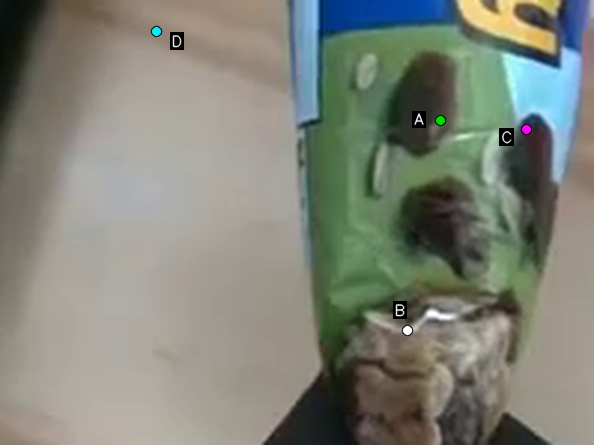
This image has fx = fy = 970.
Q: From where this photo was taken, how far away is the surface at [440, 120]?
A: It's 8.0 cm away.
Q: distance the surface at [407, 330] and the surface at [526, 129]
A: About 1.9 cm, straight-line.
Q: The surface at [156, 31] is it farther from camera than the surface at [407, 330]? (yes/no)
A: yes
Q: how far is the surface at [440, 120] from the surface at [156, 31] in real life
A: 8.1 cm
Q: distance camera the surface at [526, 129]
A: 8.1 cm or so.
